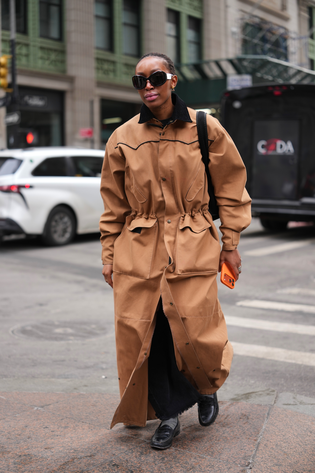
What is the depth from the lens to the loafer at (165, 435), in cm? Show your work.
Opposite edges: (177, 418), (157, 448)
Real span across the view ≈ 15.6 cm
Span in the image = √((177 − 157)² + (448 − 418)²) = 36 px
Focal length ≈ 660 px
Depth = focal length × real span ÷ span in the image = 660 × 15.6 ÷ 36 = 286.0 cm
